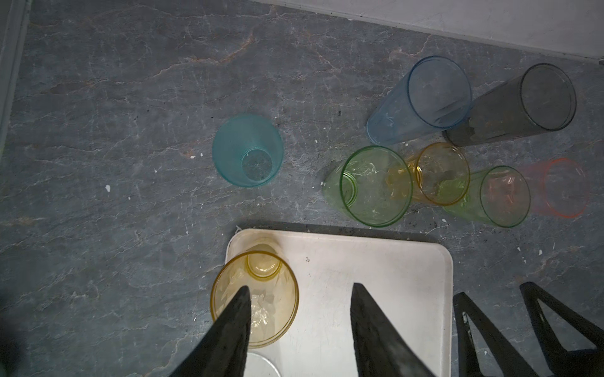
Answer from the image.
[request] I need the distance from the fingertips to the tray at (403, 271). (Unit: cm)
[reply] 33.6
